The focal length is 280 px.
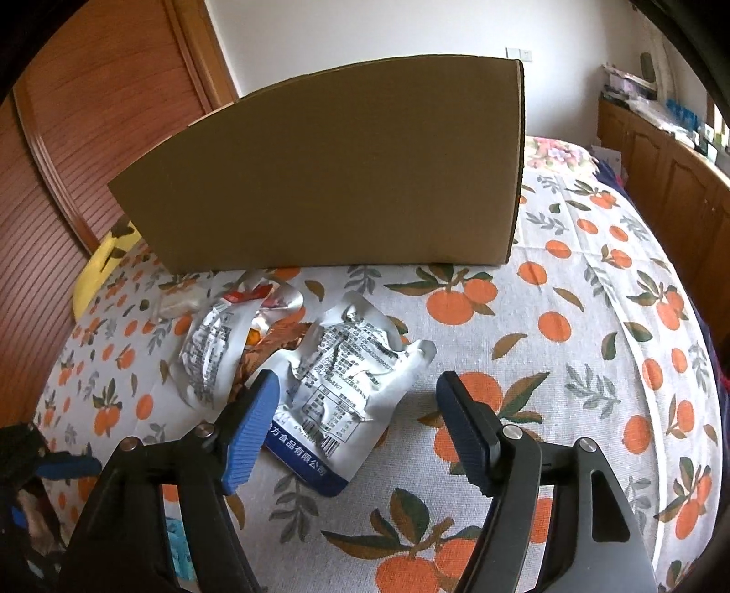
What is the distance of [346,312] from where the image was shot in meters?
0.137

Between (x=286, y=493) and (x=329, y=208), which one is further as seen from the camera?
(x=329, y=208)

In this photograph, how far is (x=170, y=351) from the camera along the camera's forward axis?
16.9cm

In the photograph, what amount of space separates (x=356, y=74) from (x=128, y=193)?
0.633 ft

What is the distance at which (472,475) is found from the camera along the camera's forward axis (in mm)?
68

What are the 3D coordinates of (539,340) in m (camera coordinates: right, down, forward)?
(0.091, 0.019, 0.119)

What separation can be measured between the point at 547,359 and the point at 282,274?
0.570 feet

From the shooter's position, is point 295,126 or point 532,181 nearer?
point 295,126

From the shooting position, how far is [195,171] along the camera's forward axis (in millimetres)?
136

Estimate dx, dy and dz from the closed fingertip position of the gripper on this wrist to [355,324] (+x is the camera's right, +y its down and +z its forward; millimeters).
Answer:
(-2, -26, 1)

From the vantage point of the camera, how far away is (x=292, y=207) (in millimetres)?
152

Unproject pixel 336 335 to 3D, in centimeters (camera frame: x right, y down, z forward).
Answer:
(-1.0, 1.5, 12.7)

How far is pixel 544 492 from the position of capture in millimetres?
74

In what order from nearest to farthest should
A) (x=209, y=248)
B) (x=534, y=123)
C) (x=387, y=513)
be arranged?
(x=387, y=513) < (x=209, y=248) < (x=534, y=123)

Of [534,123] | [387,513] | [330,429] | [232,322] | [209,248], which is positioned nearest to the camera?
[387,513]

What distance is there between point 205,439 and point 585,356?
163mm

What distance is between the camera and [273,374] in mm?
107

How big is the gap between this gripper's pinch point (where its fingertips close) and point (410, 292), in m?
0.059

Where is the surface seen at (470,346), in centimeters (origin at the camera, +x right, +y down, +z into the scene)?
(5.4, 2.1, 12.8)

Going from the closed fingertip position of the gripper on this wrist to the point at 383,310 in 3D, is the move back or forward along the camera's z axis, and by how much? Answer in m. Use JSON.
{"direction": "forward", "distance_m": 0.025}

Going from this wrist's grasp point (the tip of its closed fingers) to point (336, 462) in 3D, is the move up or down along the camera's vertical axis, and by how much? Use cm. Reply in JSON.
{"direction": "down", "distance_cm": 3.0}

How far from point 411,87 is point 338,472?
0.162 metres

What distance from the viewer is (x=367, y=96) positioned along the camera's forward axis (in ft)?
0.312

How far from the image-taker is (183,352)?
0.459 ft

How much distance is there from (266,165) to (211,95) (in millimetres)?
1123

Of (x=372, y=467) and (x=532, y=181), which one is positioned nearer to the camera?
(x=372, y=467)
